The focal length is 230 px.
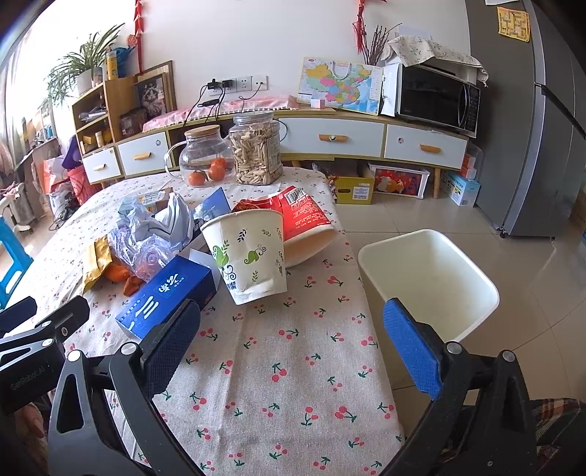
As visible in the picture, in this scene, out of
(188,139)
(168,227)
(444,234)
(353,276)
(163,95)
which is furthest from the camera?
(163,95)

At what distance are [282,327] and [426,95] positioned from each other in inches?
41.54

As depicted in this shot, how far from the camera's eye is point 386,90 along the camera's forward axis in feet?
2.72

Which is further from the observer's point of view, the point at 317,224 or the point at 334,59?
the point at 334,59

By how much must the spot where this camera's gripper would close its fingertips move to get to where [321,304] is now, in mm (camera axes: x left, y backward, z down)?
(-29, -107, 34)

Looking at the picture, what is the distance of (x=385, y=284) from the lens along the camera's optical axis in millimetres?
465

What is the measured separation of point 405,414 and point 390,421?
368mm

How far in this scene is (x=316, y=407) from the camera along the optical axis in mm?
145

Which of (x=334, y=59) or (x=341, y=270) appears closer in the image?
(x=341, y=270)

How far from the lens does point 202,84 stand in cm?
100.1

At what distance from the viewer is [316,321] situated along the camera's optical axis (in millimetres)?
219

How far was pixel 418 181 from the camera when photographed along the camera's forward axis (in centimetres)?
104.4

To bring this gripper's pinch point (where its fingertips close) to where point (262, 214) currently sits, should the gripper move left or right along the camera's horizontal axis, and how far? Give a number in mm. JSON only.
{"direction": "left", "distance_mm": 30}

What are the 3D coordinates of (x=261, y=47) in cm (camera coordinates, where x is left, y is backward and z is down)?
(17.1, -88.0, -103.2)

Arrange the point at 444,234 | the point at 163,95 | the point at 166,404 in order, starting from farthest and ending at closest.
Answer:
the point at 163,95
the point at 444,234
the point at 166,404

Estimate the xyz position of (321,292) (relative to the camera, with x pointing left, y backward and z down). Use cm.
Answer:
(-3.2, -25.0, 6.0)

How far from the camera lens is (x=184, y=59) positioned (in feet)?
2.92

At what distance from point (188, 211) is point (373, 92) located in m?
1.10

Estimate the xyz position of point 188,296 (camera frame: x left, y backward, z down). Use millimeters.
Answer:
(99, -194, 55)

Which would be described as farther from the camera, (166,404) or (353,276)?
(353,276)

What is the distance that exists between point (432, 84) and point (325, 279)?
100.8 cm

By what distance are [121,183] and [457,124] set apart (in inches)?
55.77

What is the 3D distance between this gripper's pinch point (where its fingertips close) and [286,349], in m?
0.09

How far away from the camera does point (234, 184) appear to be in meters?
0.47

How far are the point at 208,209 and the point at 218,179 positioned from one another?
24.1 cm

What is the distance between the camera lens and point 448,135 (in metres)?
0.83

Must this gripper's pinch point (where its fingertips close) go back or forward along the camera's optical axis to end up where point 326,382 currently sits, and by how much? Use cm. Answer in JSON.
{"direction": "forward", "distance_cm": 3.6}
